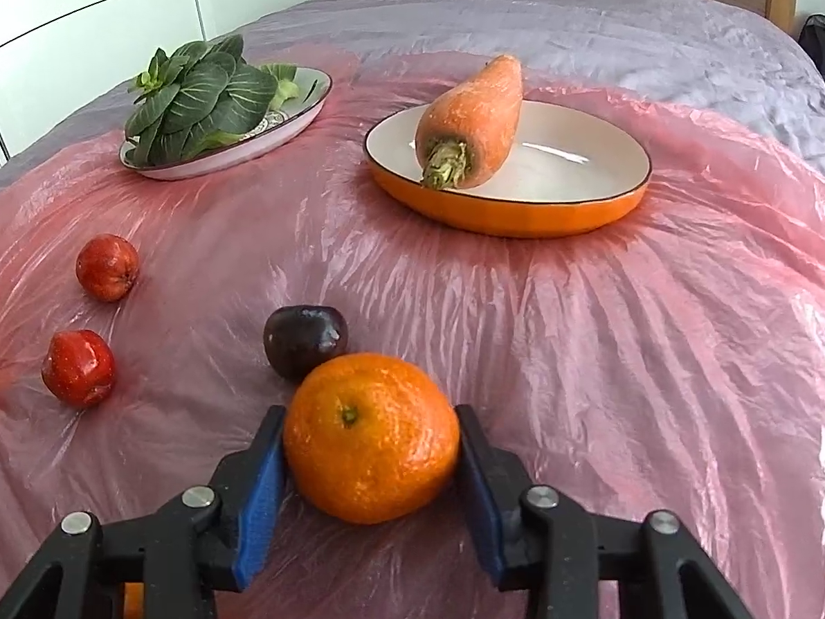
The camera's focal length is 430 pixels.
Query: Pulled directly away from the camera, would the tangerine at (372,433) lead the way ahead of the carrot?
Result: No
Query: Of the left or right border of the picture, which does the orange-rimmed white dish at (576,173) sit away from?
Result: Left
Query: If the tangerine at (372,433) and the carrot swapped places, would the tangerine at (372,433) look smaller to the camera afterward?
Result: Yes
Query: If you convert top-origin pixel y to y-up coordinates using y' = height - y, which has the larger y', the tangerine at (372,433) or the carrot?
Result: The carrot
